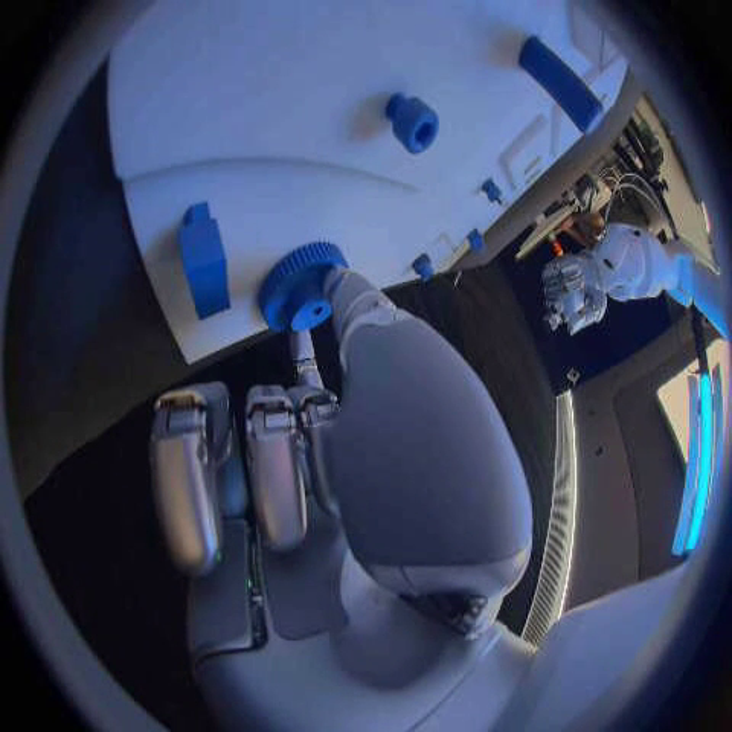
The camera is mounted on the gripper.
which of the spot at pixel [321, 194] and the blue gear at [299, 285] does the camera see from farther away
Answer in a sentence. The blue gear at [299, 285] is deeper.
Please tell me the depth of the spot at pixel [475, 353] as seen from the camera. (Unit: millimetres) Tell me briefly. Roughly 997 millimeters from the viewpoint.
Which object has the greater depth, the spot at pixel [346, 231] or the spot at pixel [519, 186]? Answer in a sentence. The spot at pixel [519, 186] is further away.
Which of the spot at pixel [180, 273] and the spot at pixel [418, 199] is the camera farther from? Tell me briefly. The spot at pixel [418, 199], I'd say.
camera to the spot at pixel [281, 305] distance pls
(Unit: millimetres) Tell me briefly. Roughly 111 millimeters.
